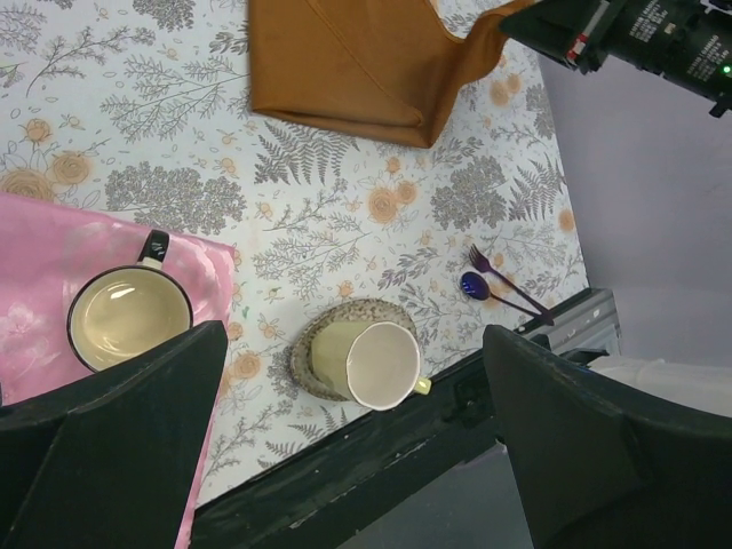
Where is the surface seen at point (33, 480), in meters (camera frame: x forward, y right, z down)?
(0.062, -0.046, 0.029)

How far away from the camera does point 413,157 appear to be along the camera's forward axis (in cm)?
59.0

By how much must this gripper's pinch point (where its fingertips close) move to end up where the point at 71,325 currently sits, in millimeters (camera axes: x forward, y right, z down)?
(176, -208, 16)

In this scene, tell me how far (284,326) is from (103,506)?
420 millimetres

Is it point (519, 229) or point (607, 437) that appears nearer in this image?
point (607, 437)

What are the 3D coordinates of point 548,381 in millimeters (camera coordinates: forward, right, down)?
(100, 43, 23)

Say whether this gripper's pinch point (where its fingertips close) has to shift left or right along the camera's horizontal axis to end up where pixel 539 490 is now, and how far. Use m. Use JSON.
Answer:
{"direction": "right", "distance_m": 0.044}

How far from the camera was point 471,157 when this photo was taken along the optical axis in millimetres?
642

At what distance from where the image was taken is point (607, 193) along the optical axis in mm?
738

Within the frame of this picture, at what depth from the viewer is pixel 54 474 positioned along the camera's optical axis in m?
0.067

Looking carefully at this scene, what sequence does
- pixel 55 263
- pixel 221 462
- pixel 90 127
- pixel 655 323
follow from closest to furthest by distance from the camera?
pixel 55 263 → pixel 90 127 → pixel 221 462 → pixel 655 323

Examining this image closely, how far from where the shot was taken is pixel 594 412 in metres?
0.080

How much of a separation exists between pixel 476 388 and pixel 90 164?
1.756 ft

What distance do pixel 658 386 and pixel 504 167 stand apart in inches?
14.43

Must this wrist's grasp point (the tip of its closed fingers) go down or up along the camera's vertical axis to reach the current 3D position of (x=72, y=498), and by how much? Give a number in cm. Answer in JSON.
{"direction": "down", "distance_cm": 1.7}

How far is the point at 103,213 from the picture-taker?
412 mm

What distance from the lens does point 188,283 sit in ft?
1.427

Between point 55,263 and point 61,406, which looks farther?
point 55,263

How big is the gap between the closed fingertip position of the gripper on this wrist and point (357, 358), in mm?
268

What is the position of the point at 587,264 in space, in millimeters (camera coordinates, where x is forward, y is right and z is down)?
(811, 419, -25)

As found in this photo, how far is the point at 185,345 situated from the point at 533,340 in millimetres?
666

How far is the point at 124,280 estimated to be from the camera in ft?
1.137

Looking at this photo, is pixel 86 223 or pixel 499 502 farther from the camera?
pixel 499 502

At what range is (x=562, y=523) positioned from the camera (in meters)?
0.093

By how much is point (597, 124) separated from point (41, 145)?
0.749 meters

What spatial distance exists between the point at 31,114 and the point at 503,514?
2.488ft

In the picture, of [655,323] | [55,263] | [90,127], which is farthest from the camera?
[655,323]
